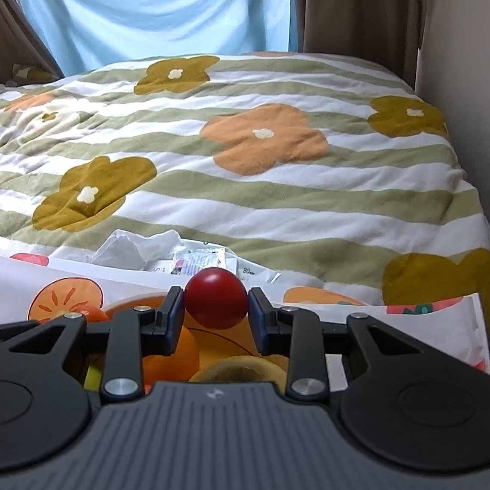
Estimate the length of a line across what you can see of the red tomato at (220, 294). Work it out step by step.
True size: about 2.7 cm
Endpoints: (195, 320), (237, 278)
Apparent size = sqrt((237 - 195)^2 + (320 - 278)^2) = 59 px
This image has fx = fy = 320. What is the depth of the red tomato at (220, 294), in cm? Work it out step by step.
Distance from the camera = focal length * true size / apparent size = 320 * 2.7 / 59 = 14.6 cm
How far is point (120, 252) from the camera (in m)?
0.434
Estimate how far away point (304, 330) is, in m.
0.084
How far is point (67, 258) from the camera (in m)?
0.527
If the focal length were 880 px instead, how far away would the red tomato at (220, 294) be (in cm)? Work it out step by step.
Distance from the camera = focal length * true size / apparent size = 880 * 2.7 / 59 = 40.3 cm
